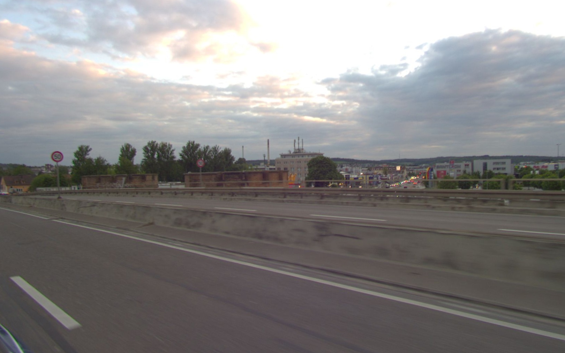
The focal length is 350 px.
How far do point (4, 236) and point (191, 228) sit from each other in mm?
5828

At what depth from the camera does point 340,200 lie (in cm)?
1747

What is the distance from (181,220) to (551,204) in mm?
12133

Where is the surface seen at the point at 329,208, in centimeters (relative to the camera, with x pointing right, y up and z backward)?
(210, -141, -1552)

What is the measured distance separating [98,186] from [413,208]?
43868 mm

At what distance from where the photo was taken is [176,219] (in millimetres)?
10133

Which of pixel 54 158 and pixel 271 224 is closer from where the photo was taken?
pixel 271 224

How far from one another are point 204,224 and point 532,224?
876 cm

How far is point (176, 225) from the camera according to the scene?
33.4 ft

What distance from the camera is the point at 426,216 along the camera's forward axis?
11421 mm

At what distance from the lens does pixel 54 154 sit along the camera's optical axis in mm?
19512

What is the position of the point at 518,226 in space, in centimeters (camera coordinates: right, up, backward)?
(609, -126, -879)

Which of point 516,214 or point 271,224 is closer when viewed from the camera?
point 271,224

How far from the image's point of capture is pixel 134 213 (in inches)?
482

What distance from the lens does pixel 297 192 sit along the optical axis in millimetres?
19272

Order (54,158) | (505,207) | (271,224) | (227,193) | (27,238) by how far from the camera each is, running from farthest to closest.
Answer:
1. (227,193)
2. (54,158)
3. (505,207)
4. (27,238)
5. (271,224)

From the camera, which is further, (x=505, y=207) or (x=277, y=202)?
(x=277, y=202)

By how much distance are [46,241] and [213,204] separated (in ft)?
39.4

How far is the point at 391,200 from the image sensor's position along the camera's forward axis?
51.2ft

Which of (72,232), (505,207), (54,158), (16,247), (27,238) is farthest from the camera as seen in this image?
(54,158)

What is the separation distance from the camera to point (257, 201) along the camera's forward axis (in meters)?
20.9

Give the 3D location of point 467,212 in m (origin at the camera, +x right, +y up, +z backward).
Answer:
(6.69, -1.28, -12.36)

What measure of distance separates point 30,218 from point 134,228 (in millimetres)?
8902
